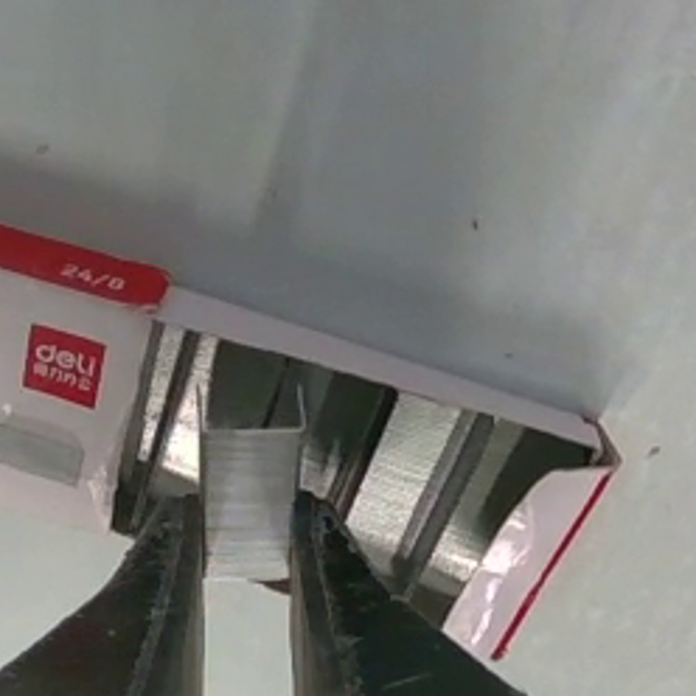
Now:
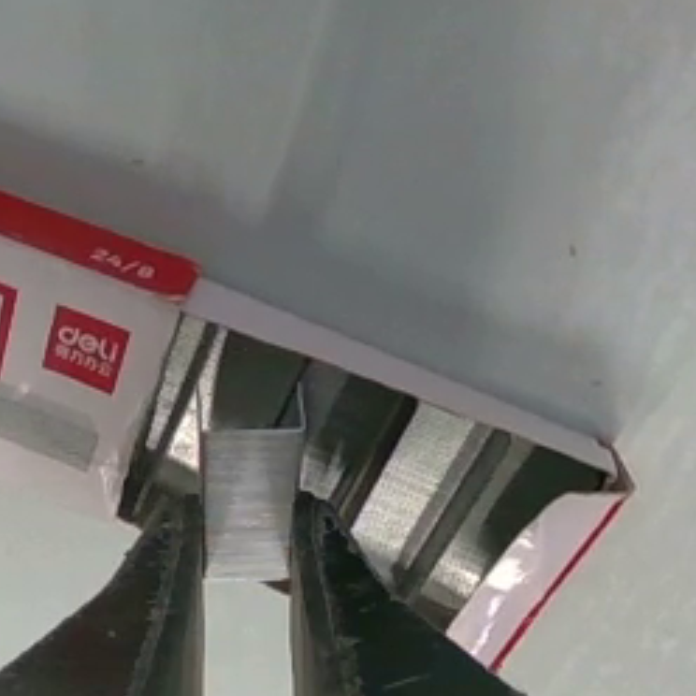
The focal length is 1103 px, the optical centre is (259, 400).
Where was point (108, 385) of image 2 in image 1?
[88, 400]
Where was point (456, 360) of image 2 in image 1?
[433, 349]
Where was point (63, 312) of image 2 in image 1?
[38, 331]
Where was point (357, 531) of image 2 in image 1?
[353, 527]
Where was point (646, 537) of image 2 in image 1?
[637, 510]
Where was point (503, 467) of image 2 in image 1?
[491, 451]
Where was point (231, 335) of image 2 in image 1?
[218, 340]
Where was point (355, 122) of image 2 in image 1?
[313, 120]
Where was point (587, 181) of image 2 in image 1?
[548, 161]
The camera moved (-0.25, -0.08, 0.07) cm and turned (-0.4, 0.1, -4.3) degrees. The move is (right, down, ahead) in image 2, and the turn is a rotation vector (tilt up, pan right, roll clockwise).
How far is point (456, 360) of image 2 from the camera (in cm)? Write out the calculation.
In image 1: (433, 349)
Lens distortion: small
With the camera's turn undone = (433, 349) rotated by (0.4, -0.1, 4.3) degrees = (435, 354)
Disparity in x = 435 - 456 = -21 px
Pixels from centre = 435 - 259 = 176 px
Depth = (focal length * move right - pixels from centre * move ahead) / disparity = (1103 * (-0.25) - 176 * 0.07) / (-21) = (-275.75 - 12.32) / (-21) = -288.07 / (-21) = 13.7 cm
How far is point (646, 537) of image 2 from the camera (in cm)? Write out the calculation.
In image 1: (637, 510)
Lens distortion: small
With the camera's turn undone = (637, 510) rotated by (0.4, -0.1, 4.3) degrees = (626, 530)
Disparity in x = 626 - 646 = -20 px
Pixels from centre = 626 - 259 = 367 px
Depth = (focal length * move right - pixels from centre * move ahead) / disparity = (1103 * (-0.25) - 367 * 0.07) / (-20) = (-275.75 - 25.69) / (-20) = -301.44 / (-20) = 15.1 cm
